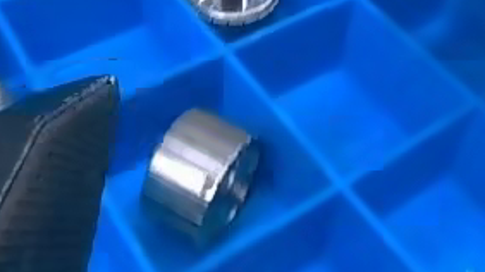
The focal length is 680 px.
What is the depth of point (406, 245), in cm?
20.3
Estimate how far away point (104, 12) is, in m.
0.247
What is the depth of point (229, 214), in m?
0.200
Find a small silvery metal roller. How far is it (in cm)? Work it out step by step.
Position in the image: (202, 166)
Edges: (170, 224), (230, 124)
Size in the image = √((230 − 170)² + (224 − 124)²) = 117 px
Actual size ≈ 3.3 cm
Distance = focal length × actual size / size in the image = 680 × 3.3 / 117 = 19.2 cm
